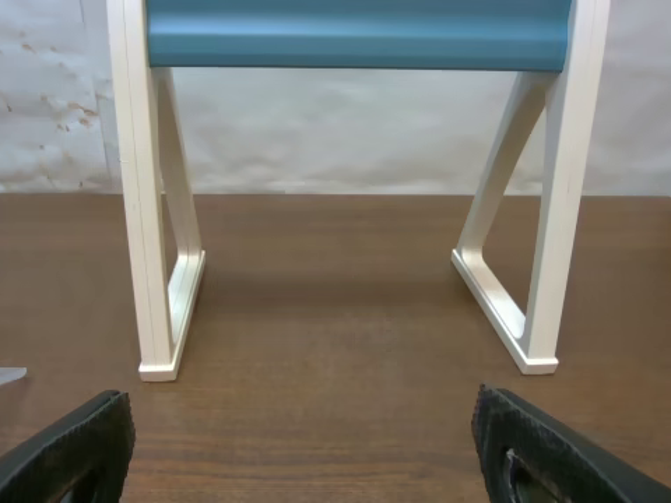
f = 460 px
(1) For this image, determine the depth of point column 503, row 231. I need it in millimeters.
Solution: 572
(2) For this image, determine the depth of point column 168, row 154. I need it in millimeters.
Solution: 365
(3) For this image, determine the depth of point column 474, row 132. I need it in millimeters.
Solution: 627
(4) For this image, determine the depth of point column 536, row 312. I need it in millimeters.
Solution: 348
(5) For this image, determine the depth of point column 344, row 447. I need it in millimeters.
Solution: 295
